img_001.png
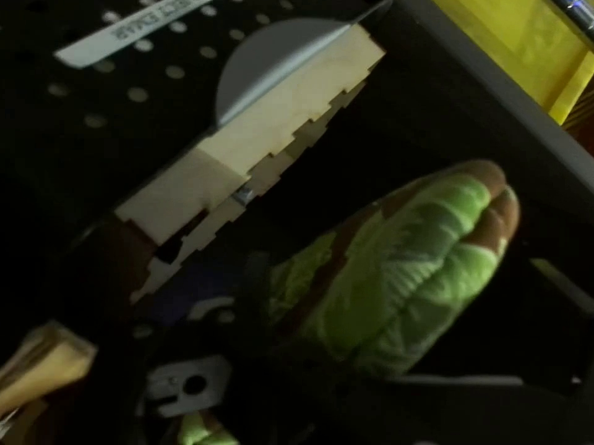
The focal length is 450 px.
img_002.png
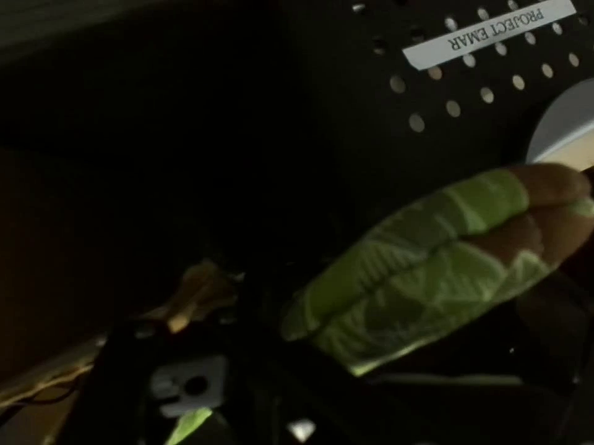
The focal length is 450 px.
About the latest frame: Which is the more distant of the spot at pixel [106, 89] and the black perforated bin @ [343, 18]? spot at pixel [106, 89]
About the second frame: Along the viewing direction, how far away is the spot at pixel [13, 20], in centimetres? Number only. 17.6
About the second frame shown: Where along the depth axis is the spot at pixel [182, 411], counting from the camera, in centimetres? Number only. 11.2
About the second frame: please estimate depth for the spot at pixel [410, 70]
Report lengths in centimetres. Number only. 19.9
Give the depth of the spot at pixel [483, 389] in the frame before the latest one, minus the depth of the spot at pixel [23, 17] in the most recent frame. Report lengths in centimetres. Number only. -8.6
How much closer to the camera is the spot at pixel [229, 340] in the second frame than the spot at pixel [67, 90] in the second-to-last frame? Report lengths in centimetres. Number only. 7.7
